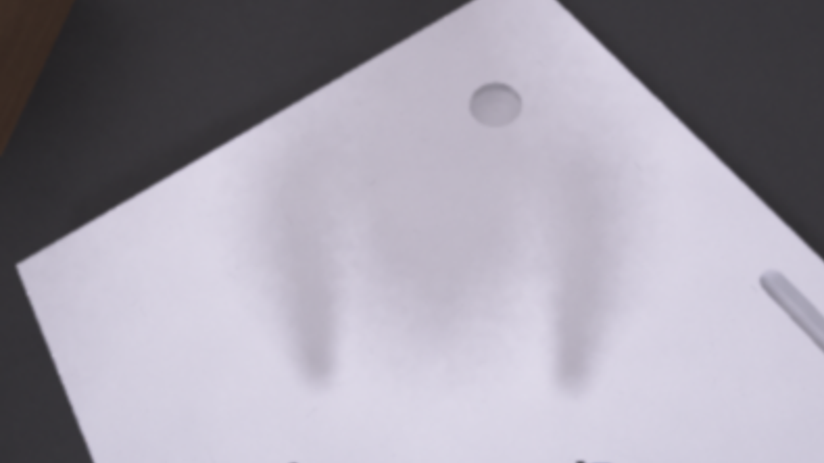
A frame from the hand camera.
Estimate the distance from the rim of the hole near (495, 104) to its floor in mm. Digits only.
4

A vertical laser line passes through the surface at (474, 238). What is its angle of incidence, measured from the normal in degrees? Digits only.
0

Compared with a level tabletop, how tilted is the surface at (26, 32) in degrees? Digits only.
90

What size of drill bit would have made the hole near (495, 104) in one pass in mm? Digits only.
19

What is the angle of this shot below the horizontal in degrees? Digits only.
67

